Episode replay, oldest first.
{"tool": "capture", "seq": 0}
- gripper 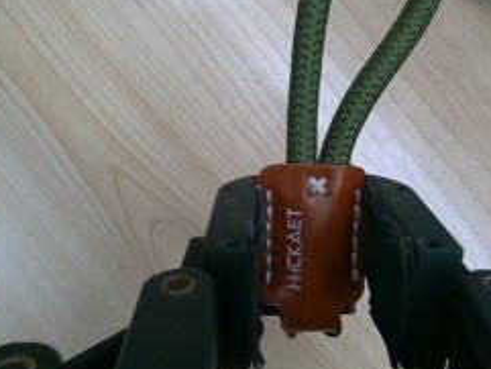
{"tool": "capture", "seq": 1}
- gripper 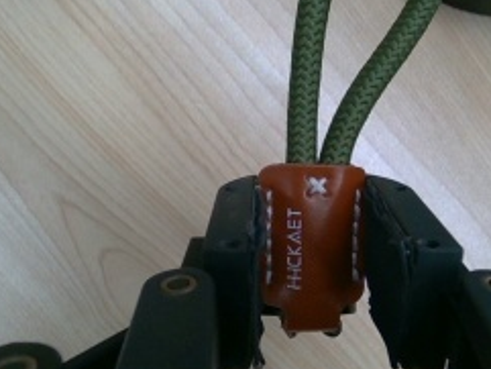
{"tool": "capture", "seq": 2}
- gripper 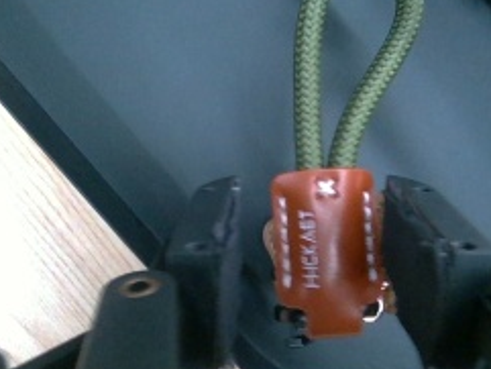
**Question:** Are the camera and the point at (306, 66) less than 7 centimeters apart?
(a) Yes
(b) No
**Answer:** b

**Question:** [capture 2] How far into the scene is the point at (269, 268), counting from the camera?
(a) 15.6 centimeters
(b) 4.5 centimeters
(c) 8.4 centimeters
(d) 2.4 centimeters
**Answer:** a

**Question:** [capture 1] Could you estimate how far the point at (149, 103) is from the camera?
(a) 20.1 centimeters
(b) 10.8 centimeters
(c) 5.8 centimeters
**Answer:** a

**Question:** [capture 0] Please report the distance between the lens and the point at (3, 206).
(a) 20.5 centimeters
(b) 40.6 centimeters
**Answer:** a

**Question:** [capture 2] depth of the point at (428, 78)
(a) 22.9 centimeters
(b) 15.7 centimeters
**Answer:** b

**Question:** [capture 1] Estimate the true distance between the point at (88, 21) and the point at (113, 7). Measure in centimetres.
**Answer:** 1.3 centimeters

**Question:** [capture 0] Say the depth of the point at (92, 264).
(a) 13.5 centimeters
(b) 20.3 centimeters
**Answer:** b

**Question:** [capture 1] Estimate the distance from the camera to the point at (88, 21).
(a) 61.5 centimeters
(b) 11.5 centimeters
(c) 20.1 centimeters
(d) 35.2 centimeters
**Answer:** c

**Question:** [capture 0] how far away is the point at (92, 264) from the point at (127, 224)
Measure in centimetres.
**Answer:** 2.3 centimeters

